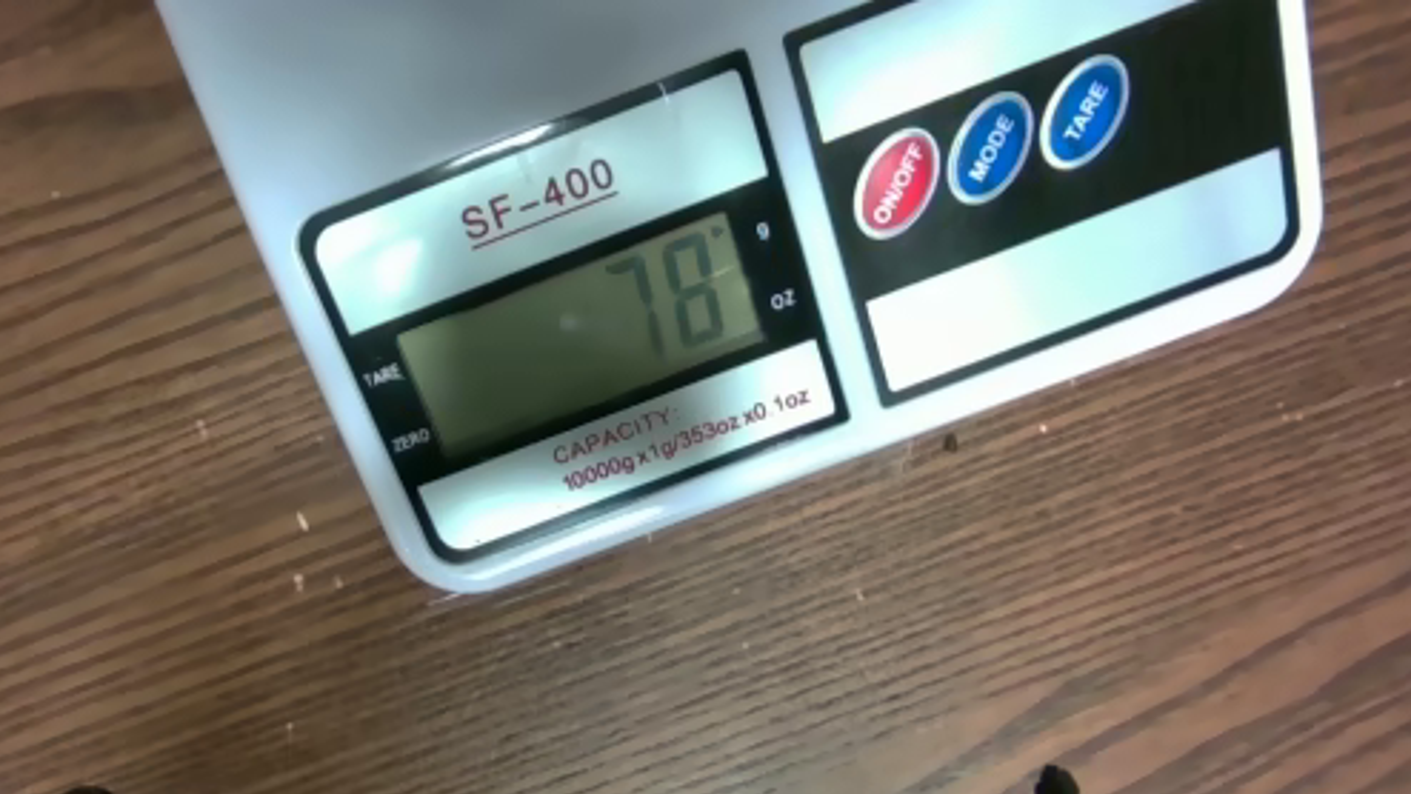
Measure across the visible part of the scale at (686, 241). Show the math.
Real span ≈ 15.2 cm
Opposite edges: (284, 295), (1275, 295)
Span in pixels = 1275 - 284 = 991 px
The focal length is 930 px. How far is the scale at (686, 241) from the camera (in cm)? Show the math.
Depth = focal length × real span / span in pixels = 930 × 15.2 / 991 = 14.3 cm
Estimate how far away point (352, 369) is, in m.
0.138
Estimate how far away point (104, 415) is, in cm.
15.6
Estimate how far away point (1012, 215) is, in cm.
13.7
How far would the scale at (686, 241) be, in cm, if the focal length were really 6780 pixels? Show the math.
Depth = focal length × real span / span in pixels = 6780 × 15.2 / 991 = 104.0 cm
